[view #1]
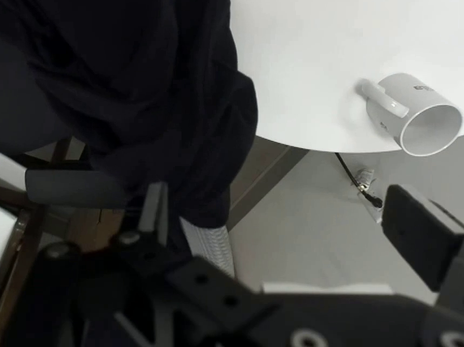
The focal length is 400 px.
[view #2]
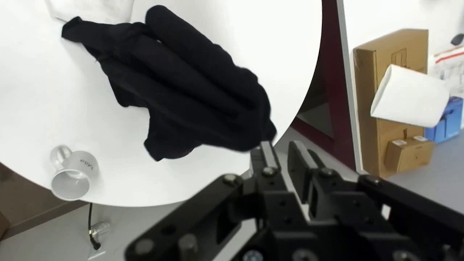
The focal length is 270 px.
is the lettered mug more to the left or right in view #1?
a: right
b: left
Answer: a
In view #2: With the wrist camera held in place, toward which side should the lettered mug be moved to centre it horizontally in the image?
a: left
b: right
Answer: b
